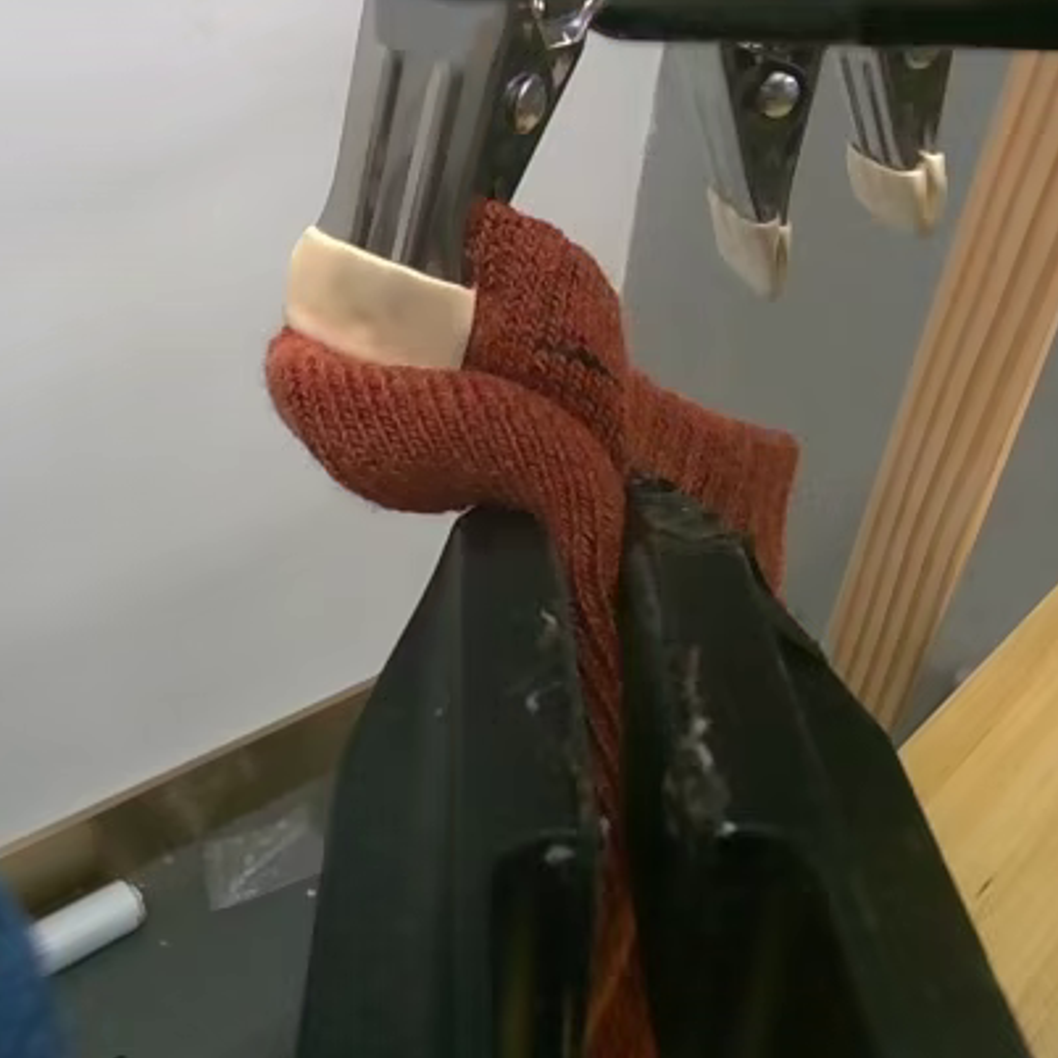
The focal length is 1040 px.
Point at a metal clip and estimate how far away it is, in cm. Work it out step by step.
Pixel: (459, 80)
Edge pixels: (353, 71), (536, 144)
Apparent size = √((536 − 353)² + (144 − 71)²) = 197 px
Actual size ≈ 1.7 cm
Depth = focal length × actual size ÷ apparent size = 1040 × 1.7 ÷ 197 = 9.0 cm
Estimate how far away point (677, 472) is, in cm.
10.2
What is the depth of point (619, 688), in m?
0.075
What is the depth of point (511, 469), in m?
0.080
